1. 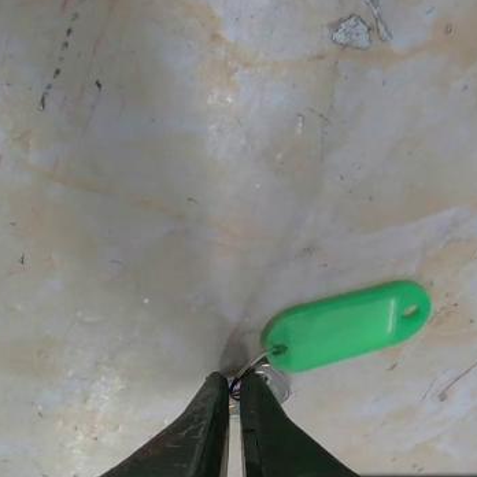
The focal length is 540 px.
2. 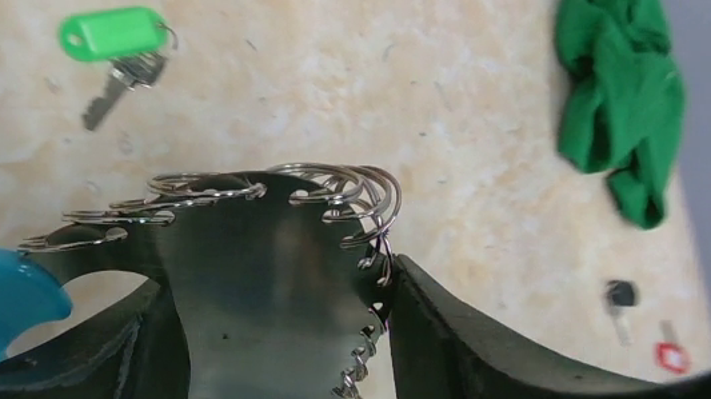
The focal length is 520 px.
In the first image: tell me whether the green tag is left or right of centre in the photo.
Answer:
right
